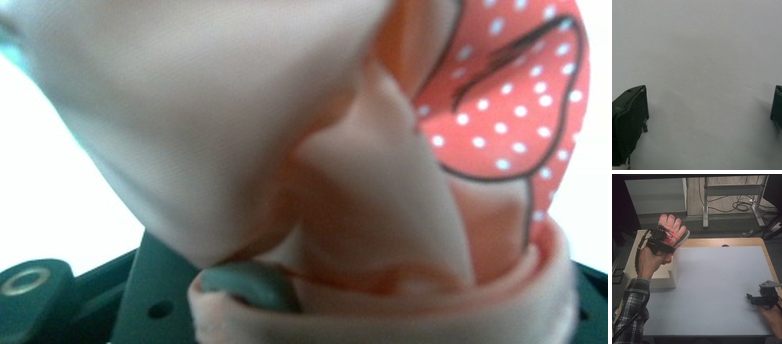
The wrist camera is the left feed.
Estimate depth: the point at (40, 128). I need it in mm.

About 312 millimetres.

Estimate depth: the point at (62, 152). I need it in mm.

About 307 millimetres.

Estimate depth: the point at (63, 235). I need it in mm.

About 284 millimetres.

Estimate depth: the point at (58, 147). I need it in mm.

About 308 millimetres.

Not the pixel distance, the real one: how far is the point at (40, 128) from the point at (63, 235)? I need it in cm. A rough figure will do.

About 12 centimetres.

